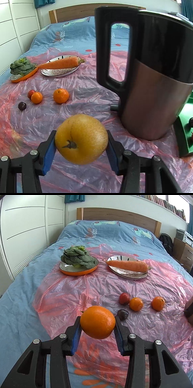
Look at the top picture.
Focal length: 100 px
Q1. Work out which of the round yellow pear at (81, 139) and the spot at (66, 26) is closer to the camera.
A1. round yellow pear at (81, 139)

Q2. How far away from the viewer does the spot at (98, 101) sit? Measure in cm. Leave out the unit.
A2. 27.7

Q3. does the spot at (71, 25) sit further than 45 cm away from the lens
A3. yes

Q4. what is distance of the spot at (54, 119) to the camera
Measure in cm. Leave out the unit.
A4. 24.0

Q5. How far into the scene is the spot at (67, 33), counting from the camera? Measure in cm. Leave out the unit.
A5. 95.2

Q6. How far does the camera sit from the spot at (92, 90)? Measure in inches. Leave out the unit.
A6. 12.0

